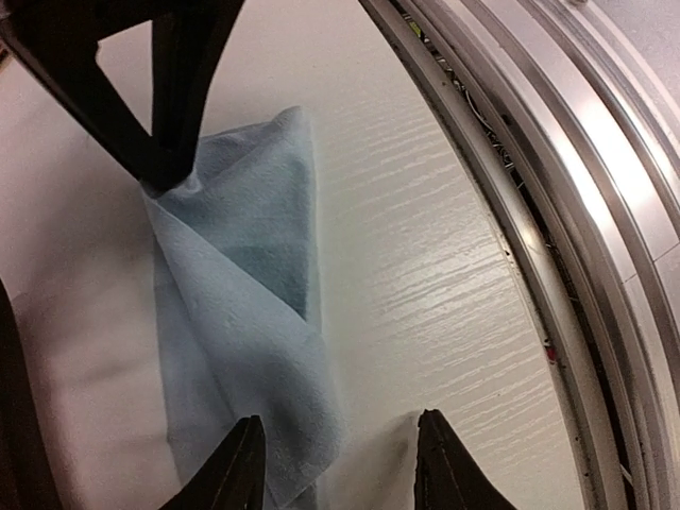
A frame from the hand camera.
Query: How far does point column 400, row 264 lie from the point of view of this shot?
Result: Around 11.5 cm
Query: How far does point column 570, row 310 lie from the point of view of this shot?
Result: Around 10.5 cm
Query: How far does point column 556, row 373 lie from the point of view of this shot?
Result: Around 10.1 cm
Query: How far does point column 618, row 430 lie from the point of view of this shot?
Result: Around 9.1 cm
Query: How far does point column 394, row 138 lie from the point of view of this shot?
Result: Around 12.7 cm
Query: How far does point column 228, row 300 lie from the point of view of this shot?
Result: Around 11.2 cm
